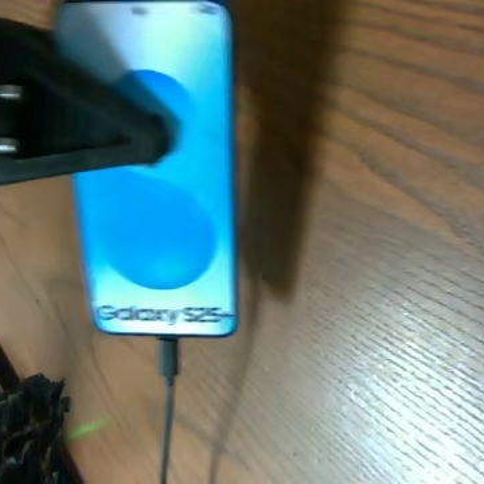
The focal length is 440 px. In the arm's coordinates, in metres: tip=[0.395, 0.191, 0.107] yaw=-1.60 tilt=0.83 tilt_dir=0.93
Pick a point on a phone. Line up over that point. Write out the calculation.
Phone: pixel (152, 46)
Going straight down, the gripper lands at: (445, 326)
Offset right in the picture ≈ -0.087 m
Offset up in the picture ≈ 0.114 m
Picture right, in the arm's axes = (cos(yaw), sin(yaw)) = (cos(-1.60), sin(-1.60)) = (-0.029, -1.000)
Picture up, in the arm's axes = (-sin(yaw), cos(yaw)) = (1.000, -0.029)
Move = offset right * picture right + offset up * picture up = -0.087 * (-0.029, -1.000) + 0.114 * (1.000, -0.029) = (0.117, 0.084) m
Goal = tip + move = (0.395, 0.191) + (0.117, 0.084) = (0.512, 0.275) m
Length of the move = sqrt(0.117^2 + 0.084^2) = 0.144 m
Lined up already (within 0.02 m)? 0.144 >= 0.02, so no
